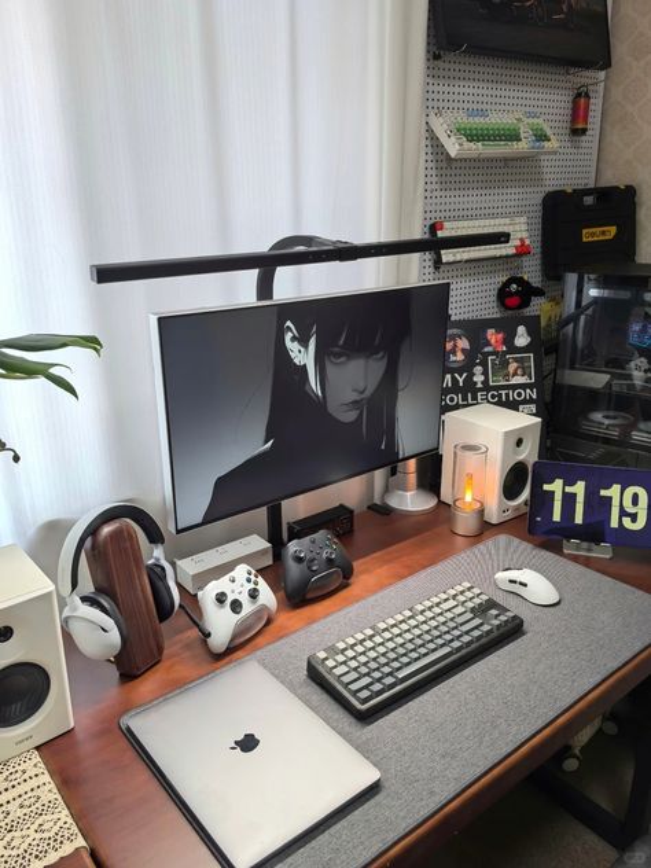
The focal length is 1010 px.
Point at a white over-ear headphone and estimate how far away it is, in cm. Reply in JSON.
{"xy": [98, 606], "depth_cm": 134.4}
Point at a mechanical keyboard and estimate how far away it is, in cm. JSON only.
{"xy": [409, 648], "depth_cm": 139.5}
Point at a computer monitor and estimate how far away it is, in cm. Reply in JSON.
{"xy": [295, 396], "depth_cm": 158.4}
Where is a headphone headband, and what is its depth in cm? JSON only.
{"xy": [89, 529], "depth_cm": 134.7}
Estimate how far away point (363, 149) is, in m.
1.777
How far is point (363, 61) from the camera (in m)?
1.734
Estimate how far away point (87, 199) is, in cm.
146.3
